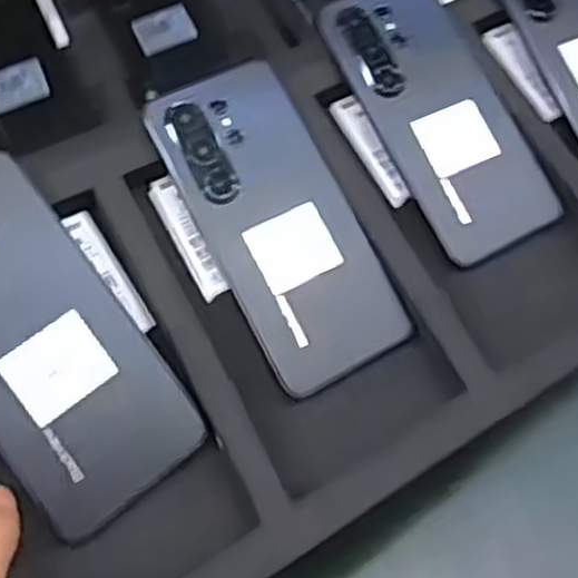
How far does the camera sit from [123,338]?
41.9 cm

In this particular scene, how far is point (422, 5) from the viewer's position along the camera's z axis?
19.59 inches

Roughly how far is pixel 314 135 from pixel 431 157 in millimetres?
68

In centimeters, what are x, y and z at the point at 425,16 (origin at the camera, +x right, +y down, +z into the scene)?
(8.2, -16.3, 49.5)

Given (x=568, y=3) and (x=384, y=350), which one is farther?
(x=568, y=3)

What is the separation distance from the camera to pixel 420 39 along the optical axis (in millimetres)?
488

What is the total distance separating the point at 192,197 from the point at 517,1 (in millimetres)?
239

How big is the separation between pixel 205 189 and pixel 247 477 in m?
0.140

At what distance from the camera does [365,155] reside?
0.494 metres

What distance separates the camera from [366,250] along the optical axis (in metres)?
0.453

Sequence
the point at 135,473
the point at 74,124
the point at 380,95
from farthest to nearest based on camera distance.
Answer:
the point at 74,124 → the point at 380,95 → the point at 135,473

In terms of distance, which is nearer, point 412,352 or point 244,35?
point 412,352

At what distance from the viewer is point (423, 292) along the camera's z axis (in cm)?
44.8

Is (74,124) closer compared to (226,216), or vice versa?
(226,216)

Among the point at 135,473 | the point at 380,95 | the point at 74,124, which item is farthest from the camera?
the point at 74,124

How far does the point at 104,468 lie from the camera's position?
0.406m

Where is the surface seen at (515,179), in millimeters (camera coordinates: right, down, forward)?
(129, -62, 481)

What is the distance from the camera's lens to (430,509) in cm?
49.4

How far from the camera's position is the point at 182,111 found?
44.6cm

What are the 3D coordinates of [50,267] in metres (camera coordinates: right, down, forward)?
(-0.111, -0.011, 0.417)

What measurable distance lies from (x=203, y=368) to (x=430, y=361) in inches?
4.52

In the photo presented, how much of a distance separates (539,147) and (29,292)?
0.286m
